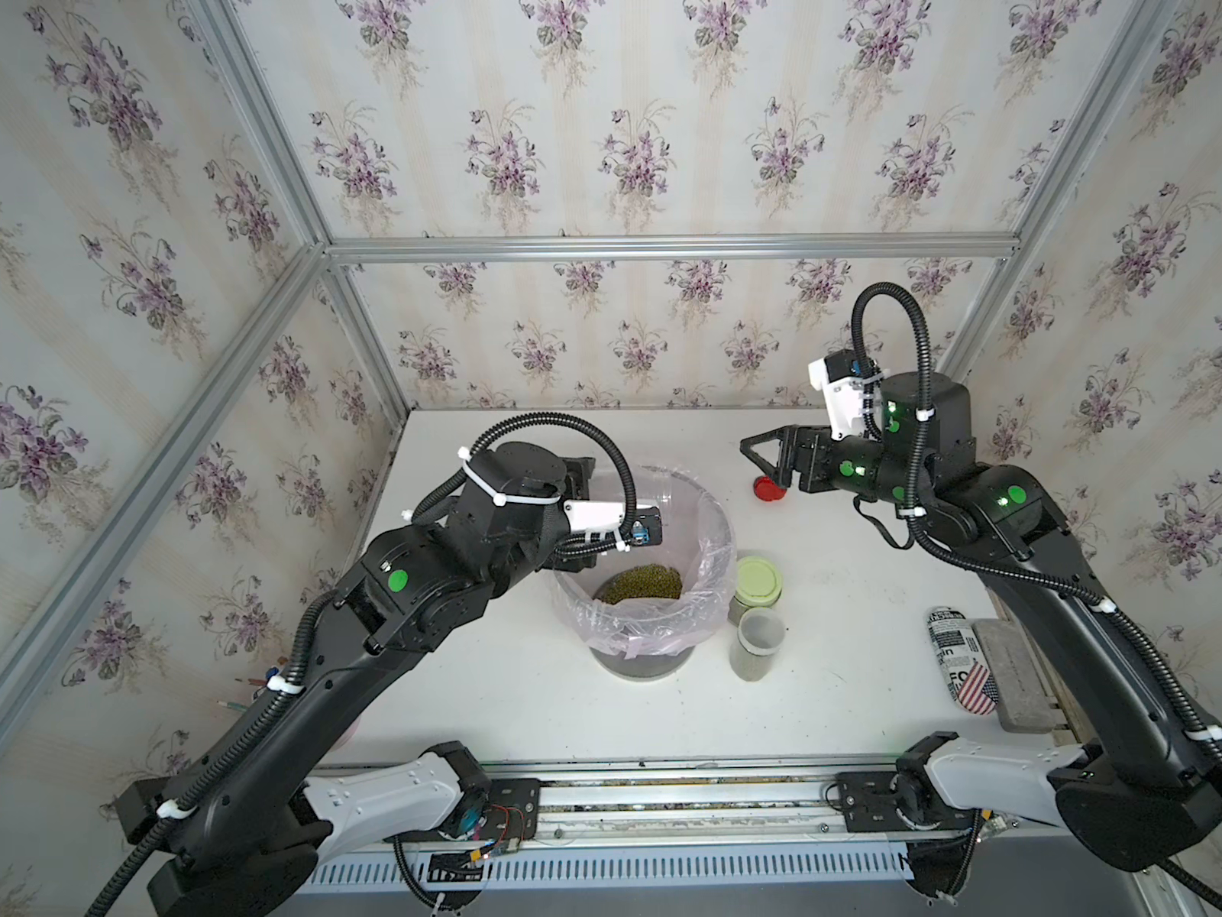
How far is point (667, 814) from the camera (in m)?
0.75
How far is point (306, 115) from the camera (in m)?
0.82
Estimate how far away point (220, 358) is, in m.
0.74
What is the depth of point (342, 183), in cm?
89.0
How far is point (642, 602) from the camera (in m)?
0.68
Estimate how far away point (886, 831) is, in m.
0.73
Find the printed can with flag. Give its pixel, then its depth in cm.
(959, 655), 85.2 cm
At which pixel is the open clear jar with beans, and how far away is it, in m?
(751, 655), 0.786 m
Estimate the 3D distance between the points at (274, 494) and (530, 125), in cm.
69.1
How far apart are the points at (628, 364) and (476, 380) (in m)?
0.34
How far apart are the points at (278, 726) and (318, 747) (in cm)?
3.5
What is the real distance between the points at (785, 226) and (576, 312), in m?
0.42
